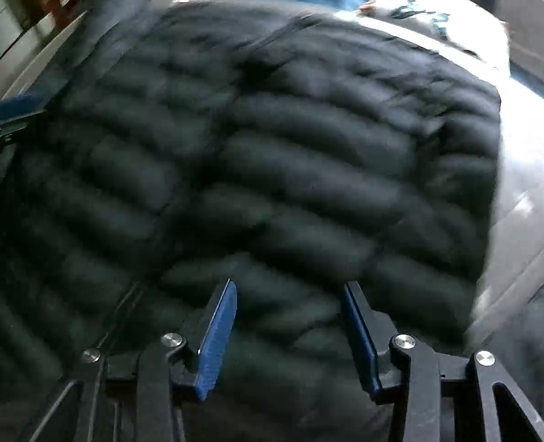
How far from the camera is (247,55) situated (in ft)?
0.659

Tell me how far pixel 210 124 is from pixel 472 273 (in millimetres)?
194

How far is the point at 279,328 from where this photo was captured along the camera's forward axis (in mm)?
136

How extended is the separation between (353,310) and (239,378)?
7.6cm

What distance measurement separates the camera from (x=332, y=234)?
0.488 ft

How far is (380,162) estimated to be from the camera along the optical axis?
15.8 cm

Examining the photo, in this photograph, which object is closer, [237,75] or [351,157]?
[351,157]

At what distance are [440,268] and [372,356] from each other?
90 mm

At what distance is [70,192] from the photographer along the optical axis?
0.166 meters

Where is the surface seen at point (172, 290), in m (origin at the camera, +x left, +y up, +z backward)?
(0.056, -0.039, -0.148)

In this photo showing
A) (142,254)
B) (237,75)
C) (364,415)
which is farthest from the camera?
(237,75)

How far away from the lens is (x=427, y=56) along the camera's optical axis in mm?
187

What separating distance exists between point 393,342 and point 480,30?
1.126 metres

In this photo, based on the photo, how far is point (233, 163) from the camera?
0.554ft

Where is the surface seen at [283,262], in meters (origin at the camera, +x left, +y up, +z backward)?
(-0.006, -0.022, -0.148)

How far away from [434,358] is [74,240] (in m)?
0.203

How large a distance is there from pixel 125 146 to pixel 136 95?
5.0cm

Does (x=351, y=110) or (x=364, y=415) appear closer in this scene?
(x=364, y=415)

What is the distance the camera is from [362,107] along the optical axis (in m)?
0.172

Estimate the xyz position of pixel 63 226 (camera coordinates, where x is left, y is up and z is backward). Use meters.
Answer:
(0.147, -0.005, -0.157)

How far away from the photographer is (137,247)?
16.1cm

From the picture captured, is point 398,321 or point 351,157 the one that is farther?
point 351,157

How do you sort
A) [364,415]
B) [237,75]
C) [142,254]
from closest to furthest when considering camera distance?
[364,415] < [142,254] < [237,75]
